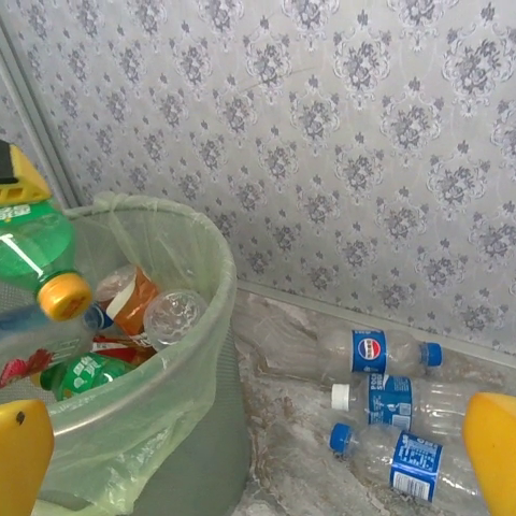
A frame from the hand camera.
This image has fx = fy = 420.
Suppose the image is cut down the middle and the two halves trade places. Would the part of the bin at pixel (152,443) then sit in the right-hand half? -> yes
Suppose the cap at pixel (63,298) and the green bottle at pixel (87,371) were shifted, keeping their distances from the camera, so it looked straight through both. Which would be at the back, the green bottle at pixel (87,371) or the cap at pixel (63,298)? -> the green bottle
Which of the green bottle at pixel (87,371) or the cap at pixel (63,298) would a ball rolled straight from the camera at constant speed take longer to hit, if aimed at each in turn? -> the green bottle
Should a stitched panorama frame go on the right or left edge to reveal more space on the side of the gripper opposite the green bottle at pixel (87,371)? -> right
